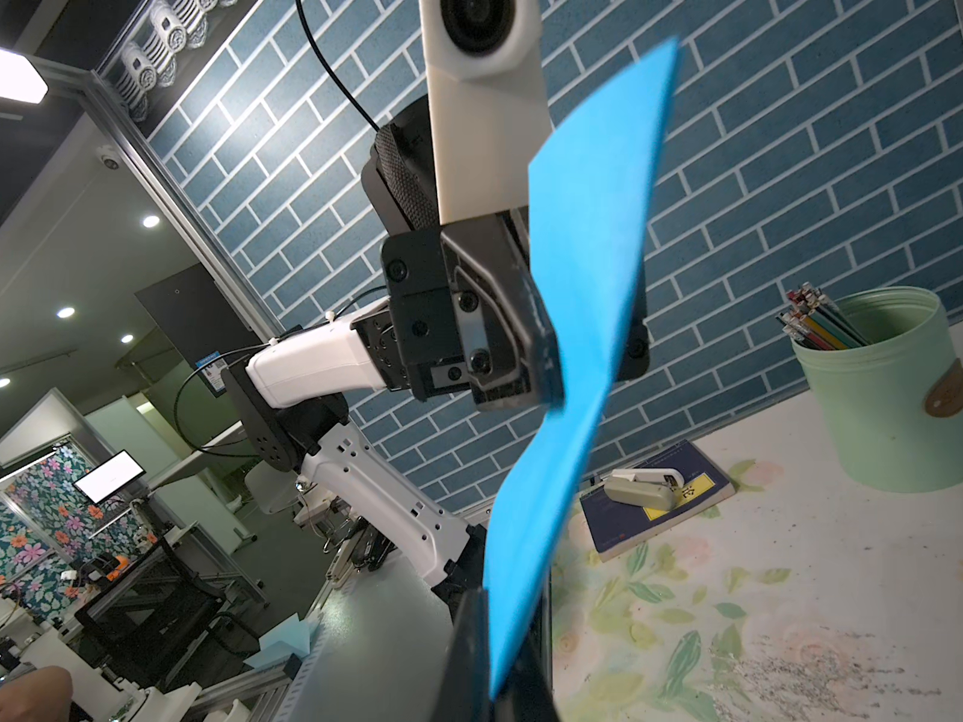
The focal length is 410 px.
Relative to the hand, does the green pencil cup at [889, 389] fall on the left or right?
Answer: right
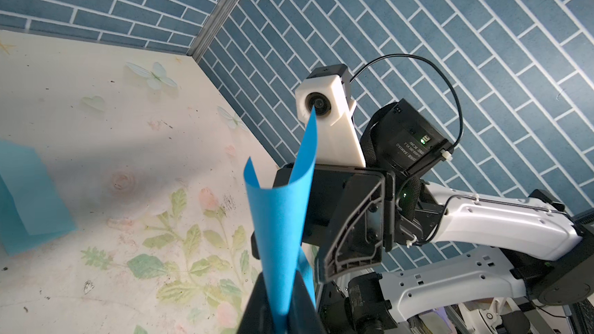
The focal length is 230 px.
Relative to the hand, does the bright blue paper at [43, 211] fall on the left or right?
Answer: left
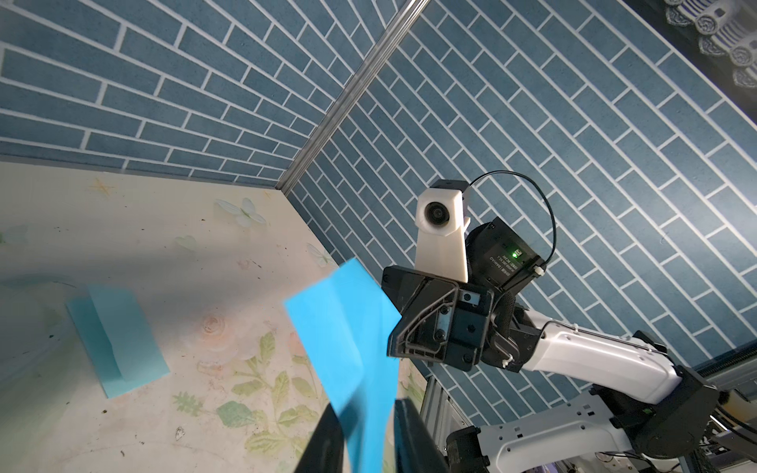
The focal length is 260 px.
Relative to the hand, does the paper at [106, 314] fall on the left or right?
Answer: left
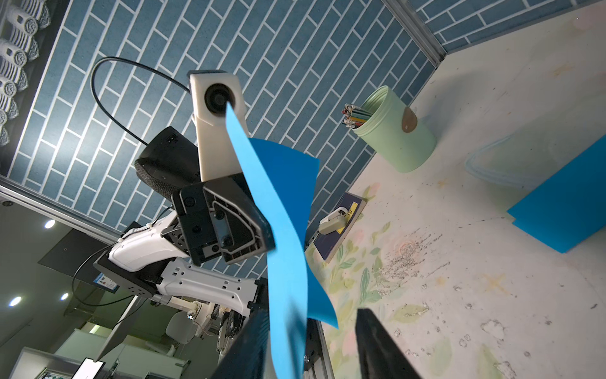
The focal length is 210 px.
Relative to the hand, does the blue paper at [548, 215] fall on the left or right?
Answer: right
